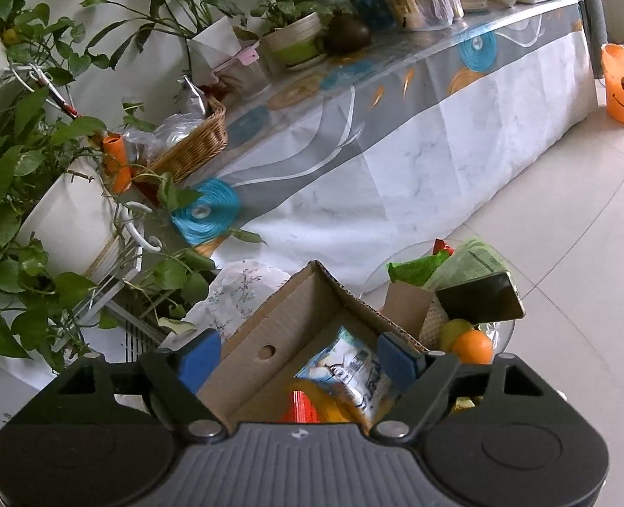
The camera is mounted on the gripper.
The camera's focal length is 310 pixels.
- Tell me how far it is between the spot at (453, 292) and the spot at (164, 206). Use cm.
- about 45.6 centimetres
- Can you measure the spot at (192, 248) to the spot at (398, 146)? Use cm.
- about 37.6 centimetres
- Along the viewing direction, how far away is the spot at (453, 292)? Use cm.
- about 46.0 centimetres
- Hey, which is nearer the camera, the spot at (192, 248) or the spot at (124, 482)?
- the spot at (124, 482)
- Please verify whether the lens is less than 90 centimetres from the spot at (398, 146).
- yes
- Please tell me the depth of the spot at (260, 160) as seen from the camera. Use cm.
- about 43.3 centimetres
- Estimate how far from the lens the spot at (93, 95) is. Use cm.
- about 51.7 centimetres
